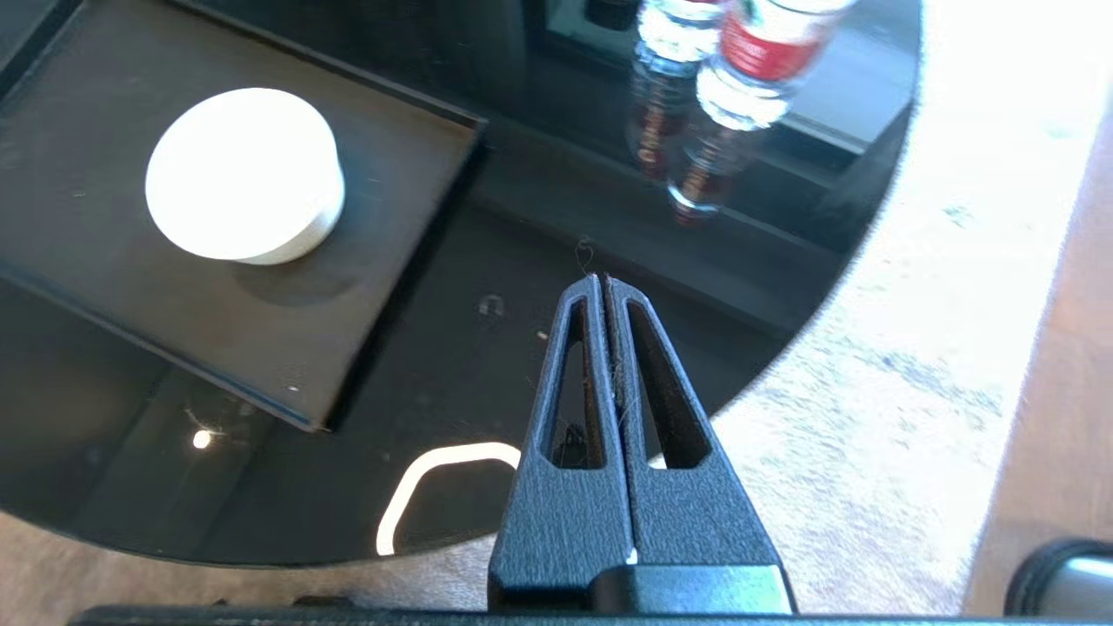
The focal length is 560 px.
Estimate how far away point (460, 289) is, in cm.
40.3
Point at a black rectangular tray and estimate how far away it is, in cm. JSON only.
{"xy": [264, 327], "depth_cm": 39.1}
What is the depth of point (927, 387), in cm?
82.2
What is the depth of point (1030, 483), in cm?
78.1
